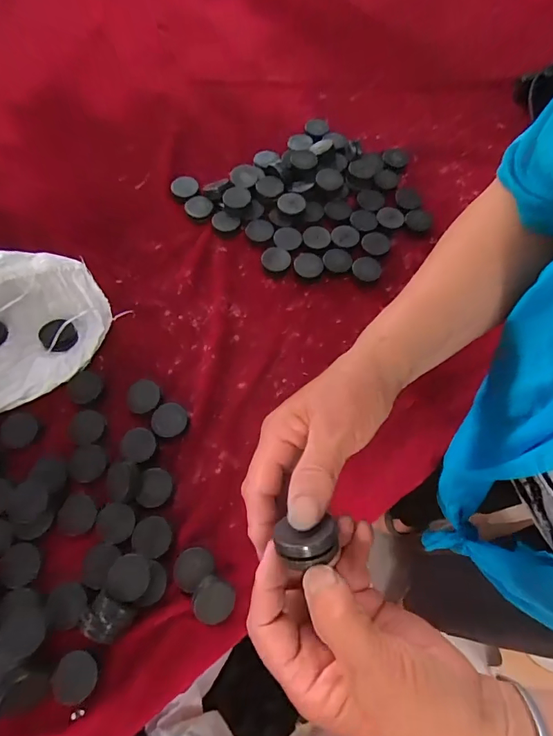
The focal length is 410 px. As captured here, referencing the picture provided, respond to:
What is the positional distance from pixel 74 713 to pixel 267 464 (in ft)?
0.85

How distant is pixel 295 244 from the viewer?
1.575ft

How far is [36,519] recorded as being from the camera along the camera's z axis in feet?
1.10

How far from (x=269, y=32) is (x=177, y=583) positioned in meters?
0.97

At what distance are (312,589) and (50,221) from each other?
505 millimetres

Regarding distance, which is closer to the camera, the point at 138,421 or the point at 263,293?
the point at 138,421

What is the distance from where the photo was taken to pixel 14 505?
0.34m

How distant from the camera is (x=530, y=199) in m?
0.27

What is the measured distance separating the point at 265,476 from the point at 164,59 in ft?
2.67

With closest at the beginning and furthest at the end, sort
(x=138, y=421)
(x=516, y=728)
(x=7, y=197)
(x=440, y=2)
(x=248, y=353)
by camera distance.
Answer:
(x=516, y=728) < (x=138, y=421) < (x=248, y=353) < (x=7, y=197) < (x=440, y=2)

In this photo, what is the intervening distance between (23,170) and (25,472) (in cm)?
39.9

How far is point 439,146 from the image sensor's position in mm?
578

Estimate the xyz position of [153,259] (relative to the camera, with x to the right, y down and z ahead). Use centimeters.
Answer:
(-14.1, -12.5, 47.3)

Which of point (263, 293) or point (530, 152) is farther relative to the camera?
point (263, 293)

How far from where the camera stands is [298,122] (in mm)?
627

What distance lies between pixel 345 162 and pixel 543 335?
369 millimetres

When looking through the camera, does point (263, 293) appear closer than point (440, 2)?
Yes

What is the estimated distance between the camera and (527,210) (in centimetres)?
27.9

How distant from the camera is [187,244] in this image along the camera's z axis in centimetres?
48.4

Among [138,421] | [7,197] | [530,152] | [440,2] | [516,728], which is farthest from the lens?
[440,2]

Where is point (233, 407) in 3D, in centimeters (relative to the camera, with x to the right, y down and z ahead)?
(-4.3, 3.9, 41.1)

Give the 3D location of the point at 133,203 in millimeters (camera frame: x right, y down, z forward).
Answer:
(-172, -199, 498)

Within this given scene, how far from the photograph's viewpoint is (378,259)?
0.47m
